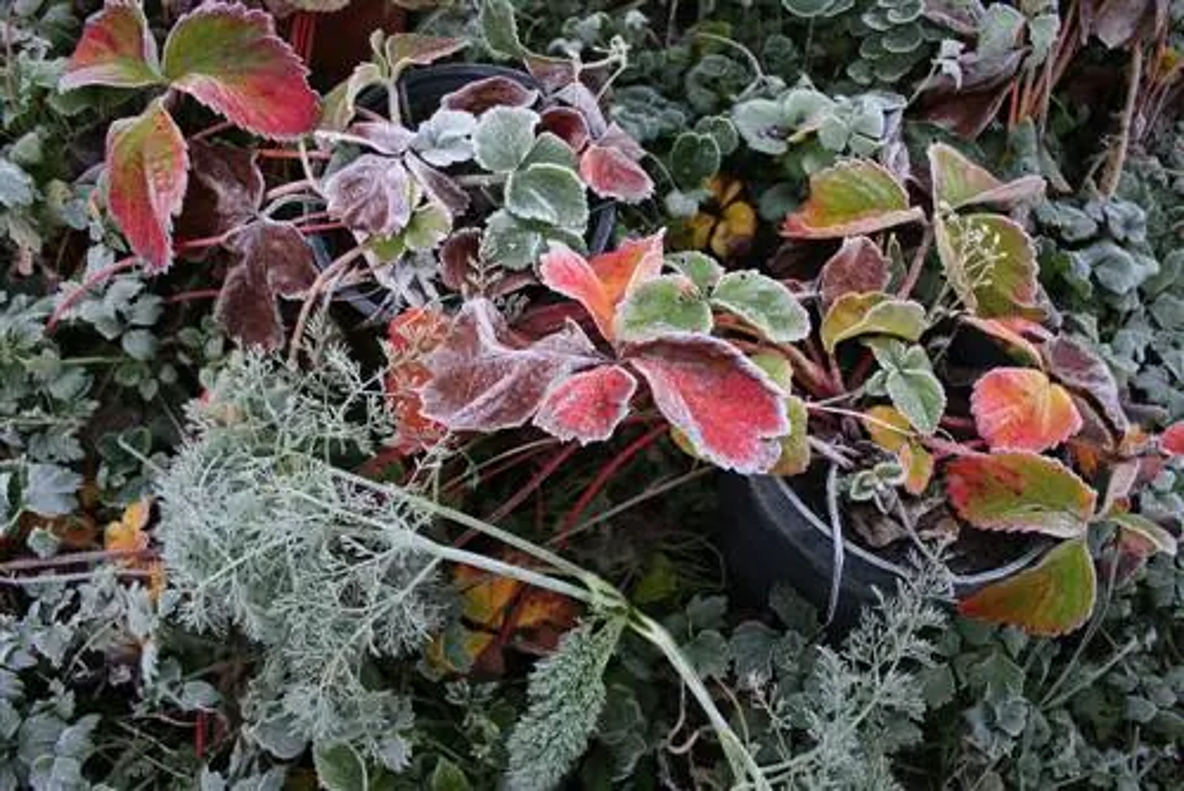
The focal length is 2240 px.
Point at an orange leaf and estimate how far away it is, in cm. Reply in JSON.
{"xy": [1024, 410], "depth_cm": 97.8}
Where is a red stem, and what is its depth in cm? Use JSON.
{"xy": [605, 479], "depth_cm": 102.8}
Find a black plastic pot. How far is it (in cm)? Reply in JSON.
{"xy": [811, 552], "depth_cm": 96.7}
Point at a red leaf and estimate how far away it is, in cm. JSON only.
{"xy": [496, 370], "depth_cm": 92.1}
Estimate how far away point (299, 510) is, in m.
0.932
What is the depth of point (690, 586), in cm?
107.4
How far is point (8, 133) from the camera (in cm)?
109.8
